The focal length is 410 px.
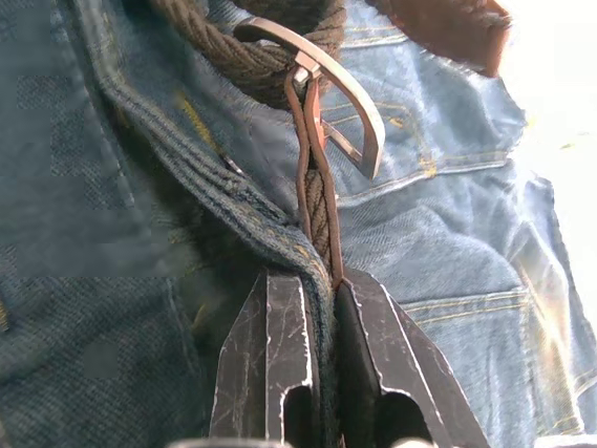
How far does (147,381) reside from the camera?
0.092 meters

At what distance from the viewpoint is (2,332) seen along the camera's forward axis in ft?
0.262

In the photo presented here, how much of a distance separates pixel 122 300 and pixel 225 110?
6.2 cm

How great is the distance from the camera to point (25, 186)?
0.303ft

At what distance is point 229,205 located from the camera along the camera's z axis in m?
0.087

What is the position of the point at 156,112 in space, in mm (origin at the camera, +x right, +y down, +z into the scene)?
(-33, -26, 95)

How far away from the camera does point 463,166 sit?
258mm

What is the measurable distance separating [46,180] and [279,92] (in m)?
0.060

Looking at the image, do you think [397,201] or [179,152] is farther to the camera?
[397,201]

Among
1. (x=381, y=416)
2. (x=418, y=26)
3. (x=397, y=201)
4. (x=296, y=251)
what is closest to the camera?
(x=381, y=416)

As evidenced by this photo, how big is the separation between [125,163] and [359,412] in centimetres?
7.4

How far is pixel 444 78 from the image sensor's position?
28.2cm

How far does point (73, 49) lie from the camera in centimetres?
9.8

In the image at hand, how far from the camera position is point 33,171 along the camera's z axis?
9.4cm

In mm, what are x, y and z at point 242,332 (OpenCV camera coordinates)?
(-9, 18, 68)

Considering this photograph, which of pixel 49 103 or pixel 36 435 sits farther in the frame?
pixel 49 103

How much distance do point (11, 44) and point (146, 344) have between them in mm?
80

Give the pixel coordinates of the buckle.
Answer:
(341, 91)
